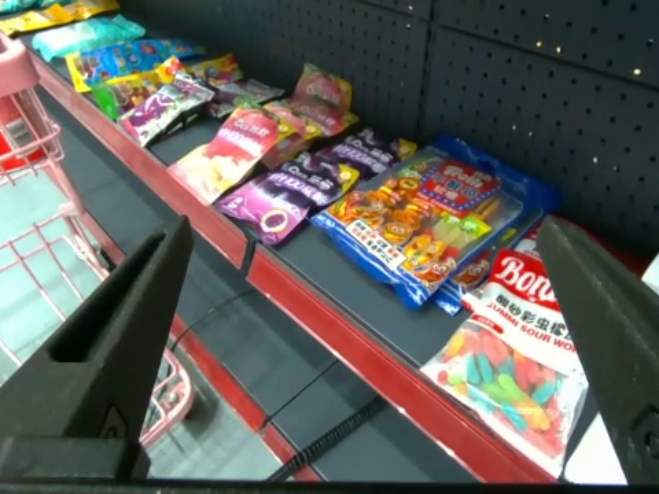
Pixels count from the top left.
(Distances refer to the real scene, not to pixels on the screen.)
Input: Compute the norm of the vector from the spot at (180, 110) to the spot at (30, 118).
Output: ~25.8 centimeters
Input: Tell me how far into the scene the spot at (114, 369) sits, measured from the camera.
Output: ~8.2 centimeters
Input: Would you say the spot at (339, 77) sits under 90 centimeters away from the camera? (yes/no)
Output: yes
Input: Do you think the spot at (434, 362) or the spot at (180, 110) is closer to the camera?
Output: the spot at (434, 362)
